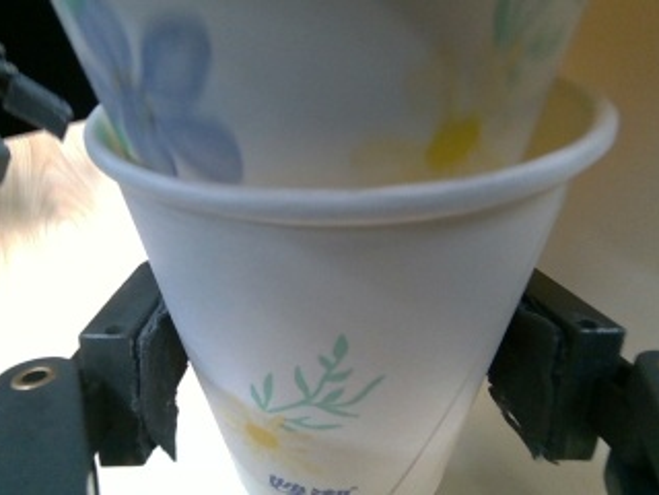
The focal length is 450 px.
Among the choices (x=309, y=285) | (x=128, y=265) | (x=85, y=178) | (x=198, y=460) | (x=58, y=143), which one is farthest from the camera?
(x=58, y=143)

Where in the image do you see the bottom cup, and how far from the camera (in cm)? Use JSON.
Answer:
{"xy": [351, 341], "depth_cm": 5.4}

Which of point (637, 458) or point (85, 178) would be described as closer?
point (637, 458)

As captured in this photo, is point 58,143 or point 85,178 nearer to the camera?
point 85,178

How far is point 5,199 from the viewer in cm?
29.4

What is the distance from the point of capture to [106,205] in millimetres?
285

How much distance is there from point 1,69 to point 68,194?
0.086 m

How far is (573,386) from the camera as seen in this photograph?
7.1 cm

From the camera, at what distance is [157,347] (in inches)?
2.74

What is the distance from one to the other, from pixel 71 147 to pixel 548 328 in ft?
1.273

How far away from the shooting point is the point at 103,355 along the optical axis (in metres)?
0.063

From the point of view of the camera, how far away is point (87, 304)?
0.214 metres

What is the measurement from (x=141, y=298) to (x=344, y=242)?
1.76 inches

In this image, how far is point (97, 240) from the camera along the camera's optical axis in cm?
25.6

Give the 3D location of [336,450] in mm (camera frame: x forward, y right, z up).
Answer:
(66, 1, -30)

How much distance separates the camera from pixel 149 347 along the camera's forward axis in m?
0.067

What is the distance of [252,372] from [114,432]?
27 millimetres

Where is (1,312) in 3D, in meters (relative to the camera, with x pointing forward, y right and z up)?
(0.209, -0.164, -0.033)
